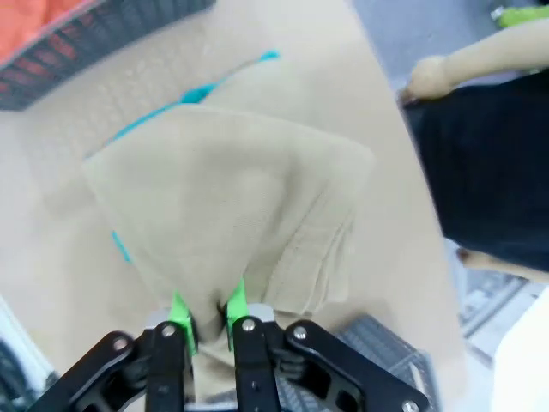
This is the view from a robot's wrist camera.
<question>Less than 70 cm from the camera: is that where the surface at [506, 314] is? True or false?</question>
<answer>False.</answer>
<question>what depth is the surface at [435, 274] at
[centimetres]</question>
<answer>34.3 cm.</answer>
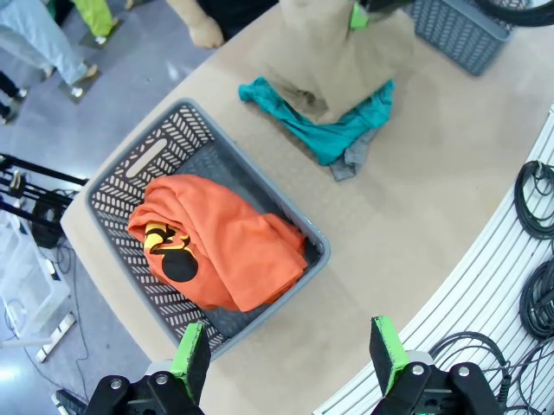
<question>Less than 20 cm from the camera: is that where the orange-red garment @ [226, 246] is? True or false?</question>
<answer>False.</answer>
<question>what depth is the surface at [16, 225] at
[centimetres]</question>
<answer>146.4 cm.</answer>
